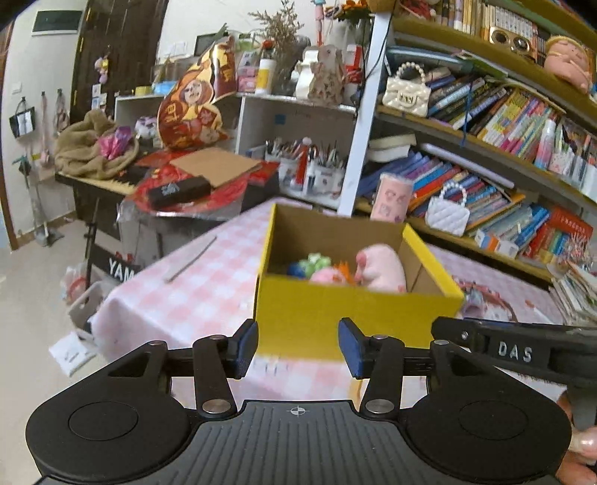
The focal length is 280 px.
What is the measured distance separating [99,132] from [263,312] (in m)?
1.13

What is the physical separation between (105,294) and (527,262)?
1820mm

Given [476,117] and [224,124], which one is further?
[224,124]

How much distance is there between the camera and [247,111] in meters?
0.86

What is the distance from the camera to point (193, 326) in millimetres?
344

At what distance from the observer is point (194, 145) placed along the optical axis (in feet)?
2.94

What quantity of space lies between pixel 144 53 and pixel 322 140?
124.3 cm

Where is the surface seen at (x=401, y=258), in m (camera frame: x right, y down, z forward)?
(0.181, 0.002, 0.476)

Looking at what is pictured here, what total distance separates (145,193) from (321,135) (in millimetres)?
686

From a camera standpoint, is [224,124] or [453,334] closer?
[453,334]

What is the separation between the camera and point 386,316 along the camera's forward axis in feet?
0.96

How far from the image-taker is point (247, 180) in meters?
0.75

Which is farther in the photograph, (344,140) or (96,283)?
(96,283)

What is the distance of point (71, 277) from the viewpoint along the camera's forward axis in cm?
113.5

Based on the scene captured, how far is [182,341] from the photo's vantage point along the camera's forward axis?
0.32 m

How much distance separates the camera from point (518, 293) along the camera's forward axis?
23.01 inches

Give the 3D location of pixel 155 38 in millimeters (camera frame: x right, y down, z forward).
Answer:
(-822, -1243, 1048)

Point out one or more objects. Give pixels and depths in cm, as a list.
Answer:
- grey ruler (190, 257): 47.9 cm
- yellow cardboard box (351, 306): 28.4 cm
- cluttered side table (225, 197): 67.8 cm
